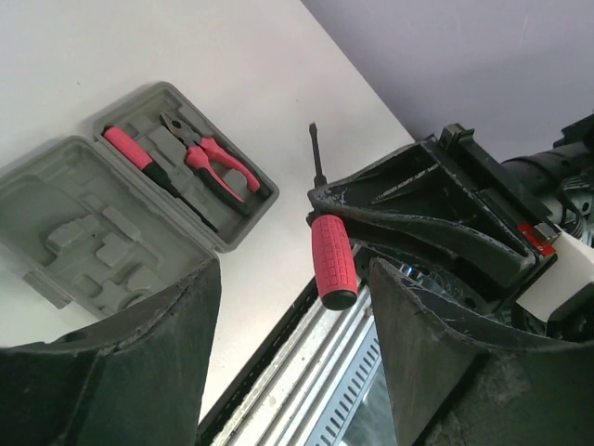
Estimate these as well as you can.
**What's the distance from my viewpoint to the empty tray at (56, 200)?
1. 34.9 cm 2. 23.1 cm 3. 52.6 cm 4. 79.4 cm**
1. 34.9 cm

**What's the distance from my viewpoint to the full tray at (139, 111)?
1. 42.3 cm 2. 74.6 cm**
1. 42.3 cm

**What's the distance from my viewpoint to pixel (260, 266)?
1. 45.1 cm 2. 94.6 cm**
1. 45.1 cm

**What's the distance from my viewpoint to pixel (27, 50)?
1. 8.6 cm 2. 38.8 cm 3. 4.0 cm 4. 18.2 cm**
2. 38.8 cm

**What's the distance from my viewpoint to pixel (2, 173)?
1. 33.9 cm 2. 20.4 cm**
1. 33.9 cm

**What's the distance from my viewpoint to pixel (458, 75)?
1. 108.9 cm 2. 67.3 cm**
2. 67.3 cm

